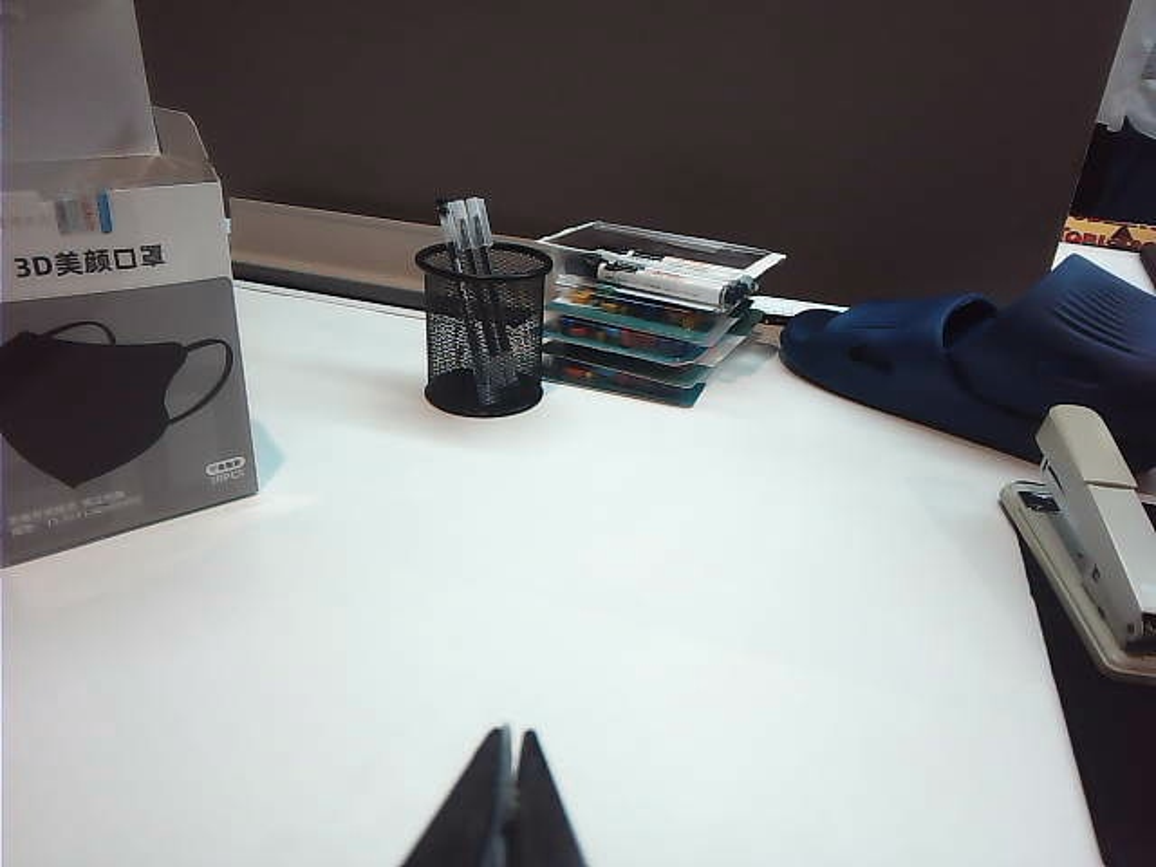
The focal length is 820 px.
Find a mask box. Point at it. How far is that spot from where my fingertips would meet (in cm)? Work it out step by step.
Where the fingertips would meet: at (511, 750), depth ≈ 9.6 cm
Mask box: at (121, 378), depth ≈ 39.4 cm
Forward = object depth - fingertip depth = 39.4 - 9.6 = 29.8 cm
Right of the fingertips ≈ -21.4 cm
Down from the fingertips ≈ -6.2 cm
Distance = √(forward² + right² + down²) = √(29.8² + (-21.4)² + (-6.2)²) = 37.2 cm
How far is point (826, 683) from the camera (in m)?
0.345
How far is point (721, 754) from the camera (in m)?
0.309
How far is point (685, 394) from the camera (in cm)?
60.1
